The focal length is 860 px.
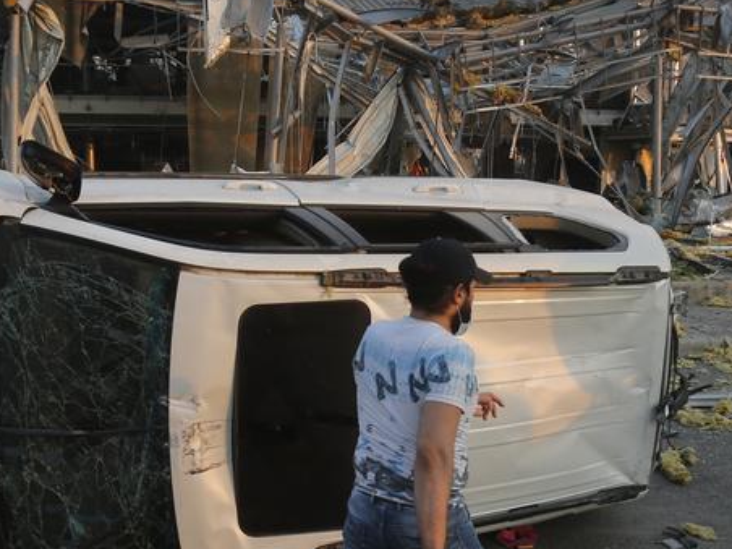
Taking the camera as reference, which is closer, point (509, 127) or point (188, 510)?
point (188, 510)

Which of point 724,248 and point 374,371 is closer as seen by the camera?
point 374,371

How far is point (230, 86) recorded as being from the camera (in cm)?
1631

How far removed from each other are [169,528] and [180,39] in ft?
42.3

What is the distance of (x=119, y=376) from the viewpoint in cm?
329

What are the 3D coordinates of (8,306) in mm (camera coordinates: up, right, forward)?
(-124, -1382, 3184)

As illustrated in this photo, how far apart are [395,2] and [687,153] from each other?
7599mm

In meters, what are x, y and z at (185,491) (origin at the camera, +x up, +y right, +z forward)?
(-0.87, -0.73, 3.32)

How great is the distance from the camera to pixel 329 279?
3572mm

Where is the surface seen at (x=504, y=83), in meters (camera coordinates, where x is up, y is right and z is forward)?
(3.79, 2.68, 18.01)

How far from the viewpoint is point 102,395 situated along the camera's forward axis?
327cm

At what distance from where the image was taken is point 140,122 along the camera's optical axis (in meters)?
20.5

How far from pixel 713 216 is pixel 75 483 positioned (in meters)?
18.8

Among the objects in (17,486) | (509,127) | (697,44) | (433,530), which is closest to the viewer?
(433,530)

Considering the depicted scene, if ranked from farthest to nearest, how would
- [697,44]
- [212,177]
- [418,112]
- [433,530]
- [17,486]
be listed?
[697,44]
[418,112]
[212,177]
[17,486]
[433,530]

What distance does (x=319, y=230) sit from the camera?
4.06m

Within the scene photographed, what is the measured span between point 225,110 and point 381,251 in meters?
13.3

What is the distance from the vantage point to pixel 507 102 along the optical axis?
19.1 m

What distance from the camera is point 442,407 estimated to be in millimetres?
2398

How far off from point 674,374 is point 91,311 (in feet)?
10.5

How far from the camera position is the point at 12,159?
9976mm

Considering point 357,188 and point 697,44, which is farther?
point 697,44

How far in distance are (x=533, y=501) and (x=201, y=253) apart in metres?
2.04
